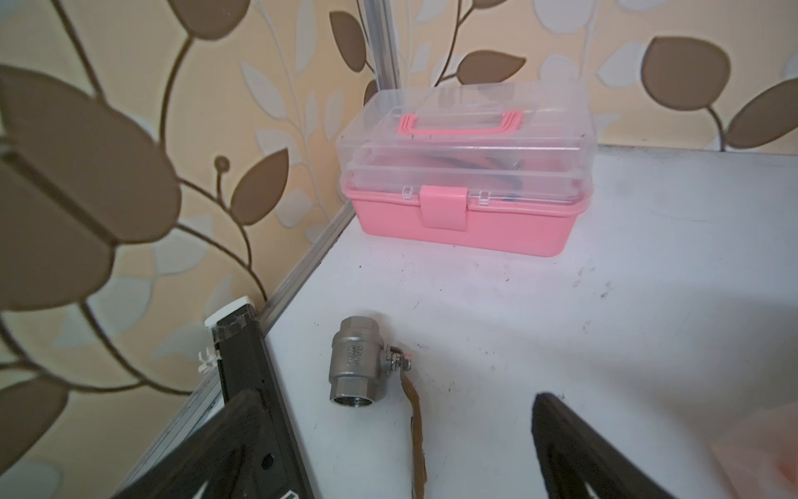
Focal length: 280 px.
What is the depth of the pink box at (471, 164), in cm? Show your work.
Real span ~ 24.5 cm
Edges: (339, 157), (589, 171)
Span in pixels = sqrt((589 - 339)**2 + (171 - 157)**2) = 250 px
Depth = focal length * real span / span in pixels = 280 * 24.5 / 250 = 27.4 cm
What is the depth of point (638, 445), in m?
0.193
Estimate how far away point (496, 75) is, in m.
0.450
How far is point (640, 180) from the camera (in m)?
0.361
